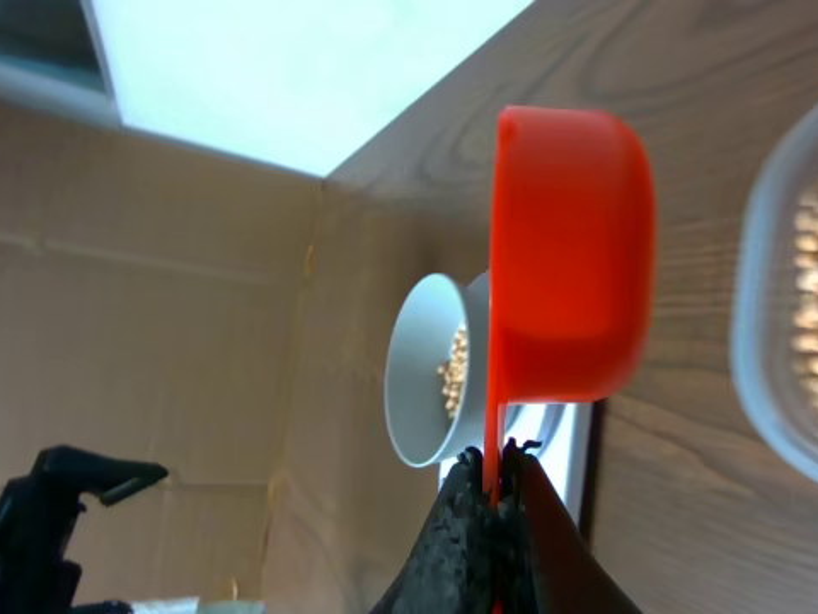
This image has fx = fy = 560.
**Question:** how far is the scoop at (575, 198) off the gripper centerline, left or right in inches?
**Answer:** 0.7 to the right

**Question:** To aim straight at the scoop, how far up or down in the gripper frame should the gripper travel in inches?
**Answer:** 1.9 up

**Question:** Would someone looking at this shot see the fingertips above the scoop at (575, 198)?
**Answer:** no

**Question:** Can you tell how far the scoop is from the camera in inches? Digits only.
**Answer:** 3.8

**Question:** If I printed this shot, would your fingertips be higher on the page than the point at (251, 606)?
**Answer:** yes

